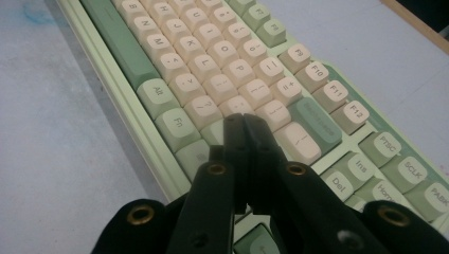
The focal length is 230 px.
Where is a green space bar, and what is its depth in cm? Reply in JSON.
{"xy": [138, 68], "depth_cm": 13.8}
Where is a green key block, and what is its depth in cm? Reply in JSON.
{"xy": [309, 115], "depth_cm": 14.2}
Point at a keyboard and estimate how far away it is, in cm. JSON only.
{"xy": [198, 60], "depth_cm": 15.0}
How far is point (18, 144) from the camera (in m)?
0.128
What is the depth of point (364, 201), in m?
0.124
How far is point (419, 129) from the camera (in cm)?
21.5
